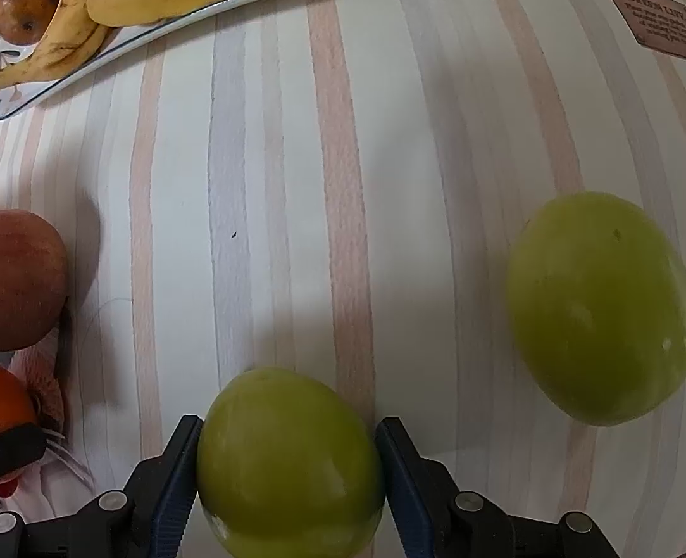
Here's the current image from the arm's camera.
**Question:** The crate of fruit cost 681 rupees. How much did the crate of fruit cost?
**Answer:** The crate of fruit cost 681 rupees.

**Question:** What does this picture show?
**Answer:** A black gripper has its fingers around a green fruit on a striped cloth, with another green fruit to the right and more fruit along the left side and on a plate at the top left.

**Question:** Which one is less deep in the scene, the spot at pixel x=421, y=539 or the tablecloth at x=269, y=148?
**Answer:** The spot at pixel x=421, y=539

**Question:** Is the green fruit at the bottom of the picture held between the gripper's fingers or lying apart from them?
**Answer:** It is between the two gripper fingers.

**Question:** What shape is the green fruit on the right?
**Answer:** It is a rounded oval, a bit like an egg.

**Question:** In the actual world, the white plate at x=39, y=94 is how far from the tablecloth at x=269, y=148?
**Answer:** 13.2cm

